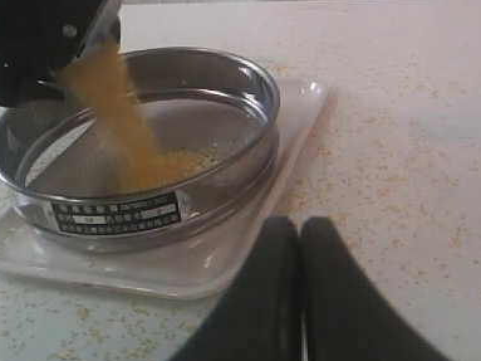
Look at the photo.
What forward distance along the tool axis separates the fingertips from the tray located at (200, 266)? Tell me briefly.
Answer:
That'd be 21.9 centimeters.
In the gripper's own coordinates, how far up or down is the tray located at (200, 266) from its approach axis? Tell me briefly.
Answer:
You'd move 15.2 centimeters down.
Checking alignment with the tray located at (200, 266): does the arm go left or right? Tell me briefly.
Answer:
The answer is left.
